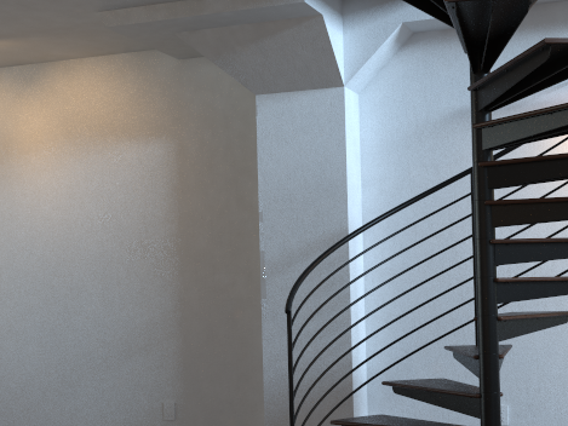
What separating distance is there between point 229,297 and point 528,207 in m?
2.71

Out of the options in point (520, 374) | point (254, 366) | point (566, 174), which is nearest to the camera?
point (566, 174)

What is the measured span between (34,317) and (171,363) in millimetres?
1154

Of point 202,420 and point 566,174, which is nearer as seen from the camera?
point 566,174

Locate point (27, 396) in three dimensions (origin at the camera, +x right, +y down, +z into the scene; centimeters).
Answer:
(-188, 134, 781)

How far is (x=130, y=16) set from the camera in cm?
654

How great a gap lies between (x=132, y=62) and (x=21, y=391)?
2.53 meters

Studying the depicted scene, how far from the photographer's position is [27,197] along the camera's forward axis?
792 cm

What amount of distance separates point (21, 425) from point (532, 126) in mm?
4651

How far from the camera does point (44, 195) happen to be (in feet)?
25.8

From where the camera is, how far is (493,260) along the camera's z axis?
5.16 m

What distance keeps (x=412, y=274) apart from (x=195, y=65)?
2103 millimetres

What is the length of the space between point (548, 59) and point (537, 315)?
1.49 m

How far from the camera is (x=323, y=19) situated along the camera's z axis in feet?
21.2

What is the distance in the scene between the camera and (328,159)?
22.2 ft

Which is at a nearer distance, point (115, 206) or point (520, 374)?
point (520, 374)

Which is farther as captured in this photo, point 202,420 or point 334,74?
point 202,420

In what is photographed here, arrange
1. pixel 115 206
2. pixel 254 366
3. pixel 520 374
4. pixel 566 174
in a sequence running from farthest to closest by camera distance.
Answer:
1. pixel 115 206
2. pixel 254 366
3. pixel 520 374
4. pixel 566 174

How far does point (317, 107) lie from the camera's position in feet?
22.4

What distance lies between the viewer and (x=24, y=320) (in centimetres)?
786

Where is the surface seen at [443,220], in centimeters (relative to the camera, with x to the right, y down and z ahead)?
(101, 5, 678)

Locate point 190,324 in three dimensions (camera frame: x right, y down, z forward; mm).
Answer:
(-642, 773, 7377)

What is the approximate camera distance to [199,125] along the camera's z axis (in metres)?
7.45
